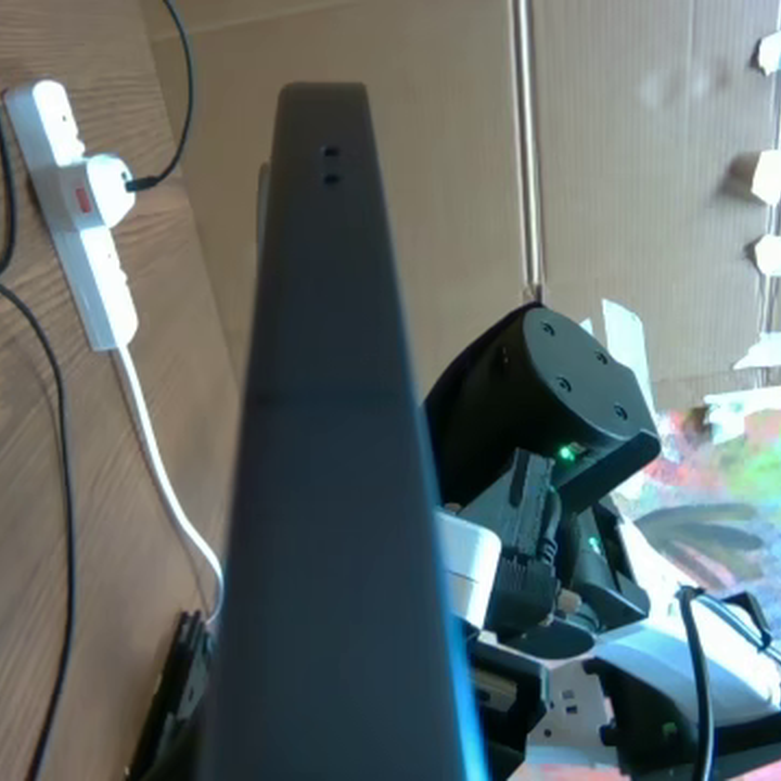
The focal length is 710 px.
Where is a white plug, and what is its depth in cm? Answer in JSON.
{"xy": [79, 183], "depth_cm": 50.9}
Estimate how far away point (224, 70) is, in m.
0.844
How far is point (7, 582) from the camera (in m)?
0.427
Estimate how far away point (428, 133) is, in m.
0.867
